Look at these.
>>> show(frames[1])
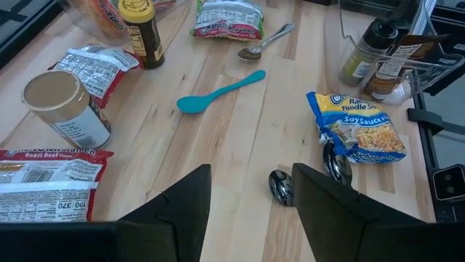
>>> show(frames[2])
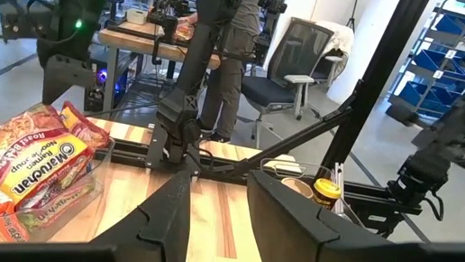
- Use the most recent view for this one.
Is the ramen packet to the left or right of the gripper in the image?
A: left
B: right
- A
